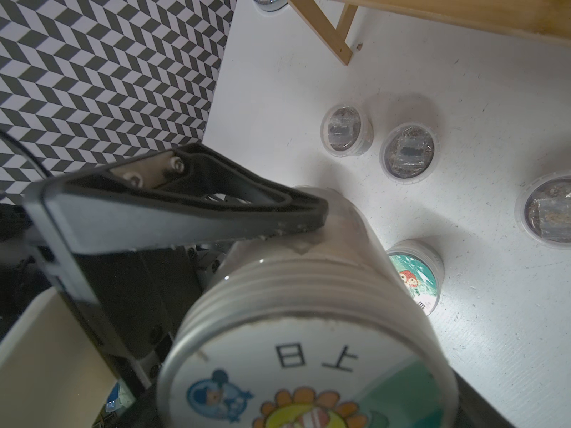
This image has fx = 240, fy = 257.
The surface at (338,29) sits 33.8cm from the camera.
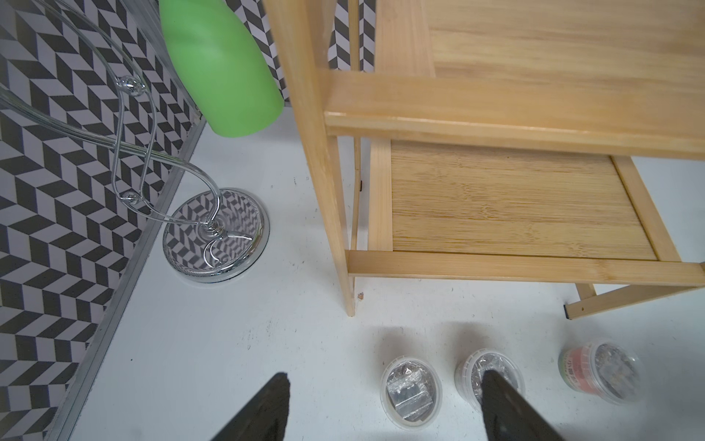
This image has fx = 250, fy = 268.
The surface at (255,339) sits 34.0cm from the camera.
